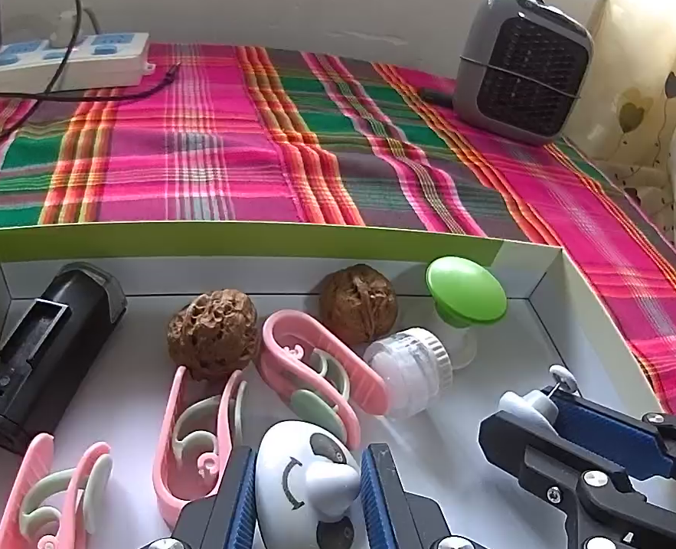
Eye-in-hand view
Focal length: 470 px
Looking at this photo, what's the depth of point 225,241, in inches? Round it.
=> 6 inches
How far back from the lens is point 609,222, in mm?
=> 347 millimeters
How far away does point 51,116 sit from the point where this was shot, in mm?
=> 262 millimeters
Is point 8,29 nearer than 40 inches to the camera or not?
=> yes
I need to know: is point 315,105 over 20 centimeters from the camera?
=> yes
